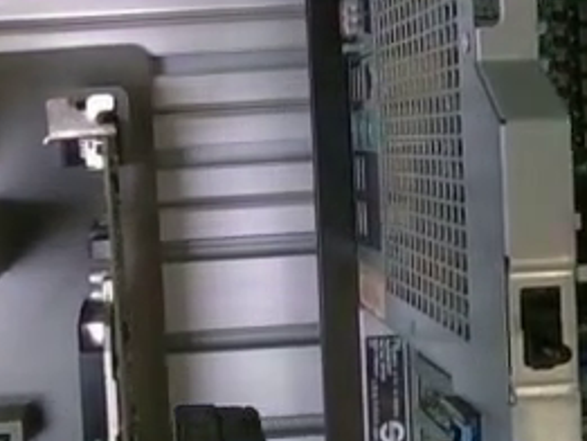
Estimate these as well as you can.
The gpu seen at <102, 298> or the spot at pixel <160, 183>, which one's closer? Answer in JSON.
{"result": "gpu seen at <102, 298>"}
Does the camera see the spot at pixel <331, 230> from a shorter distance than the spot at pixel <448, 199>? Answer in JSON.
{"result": false}
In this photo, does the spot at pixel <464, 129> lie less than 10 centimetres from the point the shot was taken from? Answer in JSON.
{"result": false}
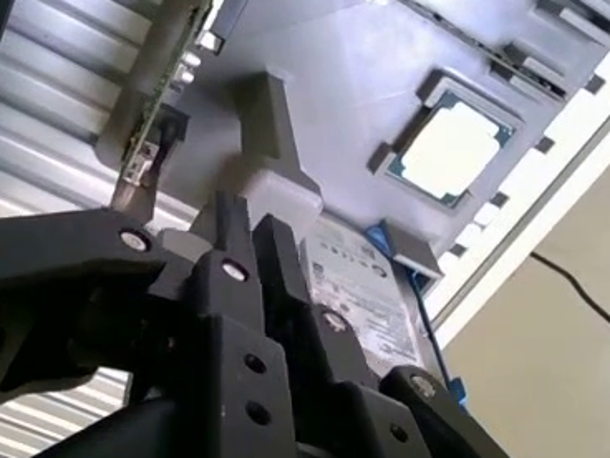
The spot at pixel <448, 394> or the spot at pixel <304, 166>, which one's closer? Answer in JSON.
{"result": "spot at pixel <448, 394>"}
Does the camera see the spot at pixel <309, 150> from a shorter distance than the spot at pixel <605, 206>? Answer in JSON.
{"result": true}
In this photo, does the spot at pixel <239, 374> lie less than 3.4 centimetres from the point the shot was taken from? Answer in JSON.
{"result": false}
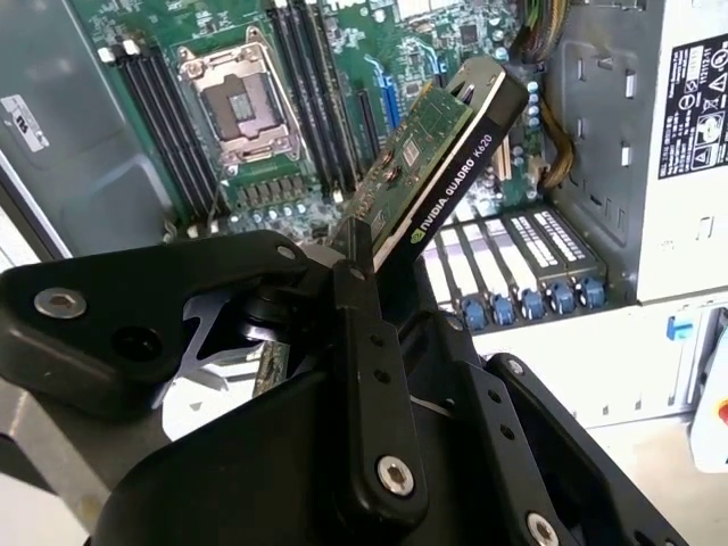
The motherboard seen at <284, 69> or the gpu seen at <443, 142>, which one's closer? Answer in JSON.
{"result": "gpu"}
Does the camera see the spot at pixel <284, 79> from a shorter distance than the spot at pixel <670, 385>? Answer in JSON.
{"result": true}
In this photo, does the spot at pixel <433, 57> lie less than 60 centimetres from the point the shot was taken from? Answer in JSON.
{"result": true}
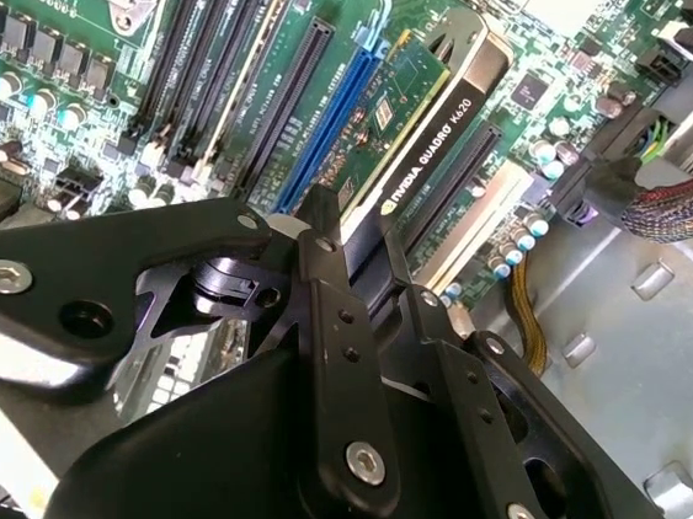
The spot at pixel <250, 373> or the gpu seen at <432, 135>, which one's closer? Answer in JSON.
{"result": "spot at pixel <250, 373>"}
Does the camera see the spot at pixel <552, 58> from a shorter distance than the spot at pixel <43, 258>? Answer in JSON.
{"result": false}
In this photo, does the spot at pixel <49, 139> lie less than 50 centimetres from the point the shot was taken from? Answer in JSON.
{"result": true}
